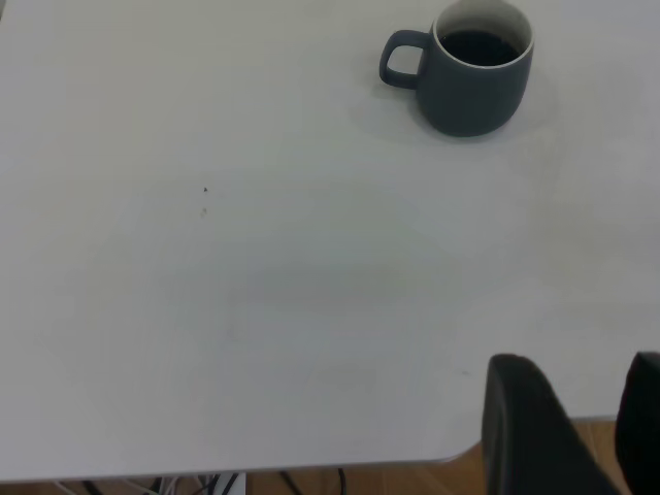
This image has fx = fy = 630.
depth from camera for the point at (404, 265)
Measure in cm.
52.6

Point to the cup, then give the depth in cm.
(474, 77), 50.3 cm

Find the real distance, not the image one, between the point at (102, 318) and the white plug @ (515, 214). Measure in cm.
Not visible.

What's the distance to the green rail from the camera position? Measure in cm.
Green rail not visible.

how far between the point at (6, 351) and the point at (188, 25)
Measure in cm.
36.1

